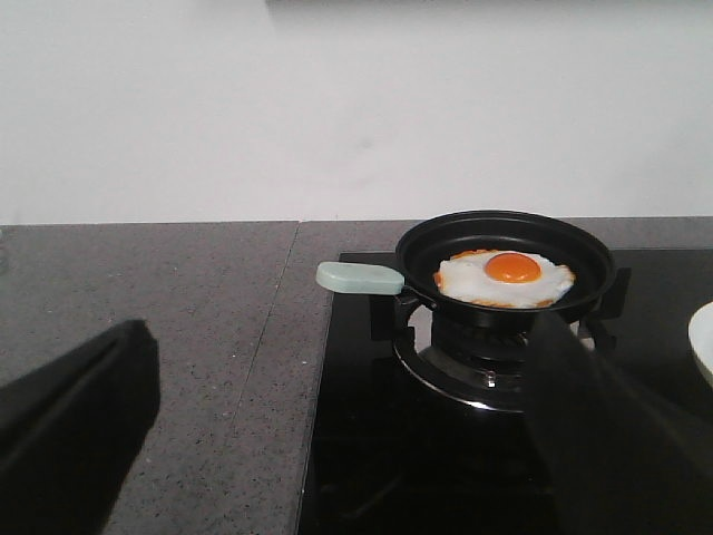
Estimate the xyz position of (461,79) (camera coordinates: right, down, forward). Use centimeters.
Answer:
(12.2, -19.1, 64.2)

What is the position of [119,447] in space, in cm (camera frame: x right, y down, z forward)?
(-3.9, 3.4, 9.0)

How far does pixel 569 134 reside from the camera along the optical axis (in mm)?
666

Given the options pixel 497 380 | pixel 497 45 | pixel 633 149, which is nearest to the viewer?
pixel 497 380

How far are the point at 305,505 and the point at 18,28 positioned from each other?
24.34 inches

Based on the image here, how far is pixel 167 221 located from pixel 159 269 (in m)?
0.132

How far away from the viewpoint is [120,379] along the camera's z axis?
0.091 metres

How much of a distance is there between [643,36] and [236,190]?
514 millimetres

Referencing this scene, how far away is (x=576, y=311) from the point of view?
37.4cm

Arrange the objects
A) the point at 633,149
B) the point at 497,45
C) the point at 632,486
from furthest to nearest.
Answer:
1. the point at 633,149
2. the point at 497,45
3. the point at 632,486

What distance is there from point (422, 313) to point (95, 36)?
0.490m

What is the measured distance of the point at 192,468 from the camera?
37.0cm

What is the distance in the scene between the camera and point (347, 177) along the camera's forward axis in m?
0.704

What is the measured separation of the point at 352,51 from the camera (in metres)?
0.633

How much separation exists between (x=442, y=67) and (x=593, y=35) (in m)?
0.168

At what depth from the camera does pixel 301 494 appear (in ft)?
1.124

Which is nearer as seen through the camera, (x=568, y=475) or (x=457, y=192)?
(x=568, y=475)

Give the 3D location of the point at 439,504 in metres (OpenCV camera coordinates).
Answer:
(0.049, 0.158, 0.332)

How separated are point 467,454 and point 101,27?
1.945 feet

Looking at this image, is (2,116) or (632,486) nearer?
(632,486)

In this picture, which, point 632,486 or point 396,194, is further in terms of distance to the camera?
point 396,194

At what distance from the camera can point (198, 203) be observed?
72.8 cm

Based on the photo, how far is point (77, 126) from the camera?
0.684 meters
